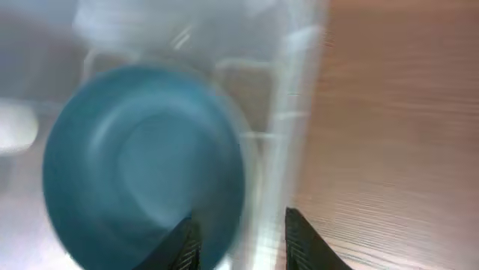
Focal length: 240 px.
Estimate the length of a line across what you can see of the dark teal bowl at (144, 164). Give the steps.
Physical size: about 19.1 cm
Edge pixels: (43, 168), (244, 168)
Size in pixels = 244 - 43 = 201 px
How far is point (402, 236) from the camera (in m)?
0.235
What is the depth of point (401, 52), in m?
0.232
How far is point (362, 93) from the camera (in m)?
0.239
